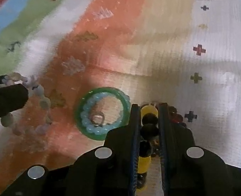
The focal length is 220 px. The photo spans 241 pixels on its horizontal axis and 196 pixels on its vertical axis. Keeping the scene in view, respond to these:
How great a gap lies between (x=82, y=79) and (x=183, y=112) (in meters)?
0.15

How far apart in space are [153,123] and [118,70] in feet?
0.68

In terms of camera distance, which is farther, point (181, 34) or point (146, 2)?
point (146, 2)

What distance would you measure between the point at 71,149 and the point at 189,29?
0.26 metres

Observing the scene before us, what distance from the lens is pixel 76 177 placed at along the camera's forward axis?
2.84 inches

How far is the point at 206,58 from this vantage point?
299 millimetres

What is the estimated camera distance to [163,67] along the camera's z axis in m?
0.31

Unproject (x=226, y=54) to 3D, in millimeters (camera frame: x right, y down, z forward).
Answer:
(161, -63, 297)

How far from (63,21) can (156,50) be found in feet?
0.65

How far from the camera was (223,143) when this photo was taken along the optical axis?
23.7 centimetres

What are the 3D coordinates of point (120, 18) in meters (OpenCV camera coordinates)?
(-0.002, -0.143, 0.375)

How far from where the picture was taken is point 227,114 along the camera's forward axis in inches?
9.92

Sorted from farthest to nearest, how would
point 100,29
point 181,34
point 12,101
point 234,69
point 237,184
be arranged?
point 100,29 > point 181,34 > point 234,69 > point 12,101 > point 237,184

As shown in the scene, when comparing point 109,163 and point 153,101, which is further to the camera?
point 153,101

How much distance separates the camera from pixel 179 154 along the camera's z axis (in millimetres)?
82

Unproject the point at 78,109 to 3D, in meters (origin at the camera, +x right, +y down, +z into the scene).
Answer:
(-0.058, 0.017, 0.298)

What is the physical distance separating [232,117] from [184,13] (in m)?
0.21

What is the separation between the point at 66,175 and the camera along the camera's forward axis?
79mm

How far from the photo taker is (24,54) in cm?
36.5

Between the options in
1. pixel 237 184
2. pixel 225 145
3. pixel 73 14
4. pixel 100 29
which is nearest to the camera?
pixel 237 184

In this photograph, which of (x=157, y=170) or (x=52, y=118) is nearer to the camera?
(x=157, y=170)

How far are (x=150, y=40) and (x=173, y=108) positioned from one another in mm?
125

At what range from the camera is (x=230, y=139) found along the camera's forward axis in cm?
23.7
